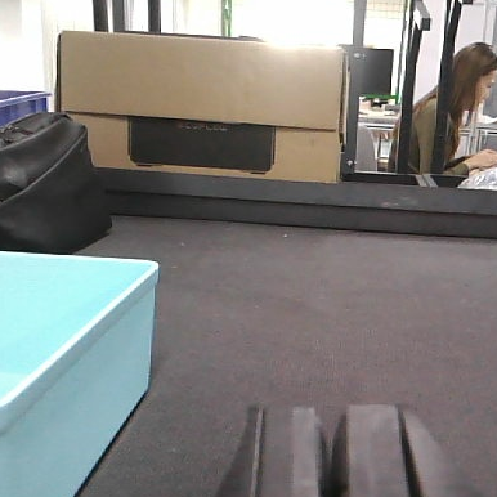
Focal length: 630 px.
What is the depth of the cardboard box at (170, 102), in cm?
103.5
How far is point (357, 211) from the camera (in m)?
1.05
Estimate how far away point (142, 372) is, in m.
0.47
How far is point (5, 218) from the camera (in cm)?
74.3
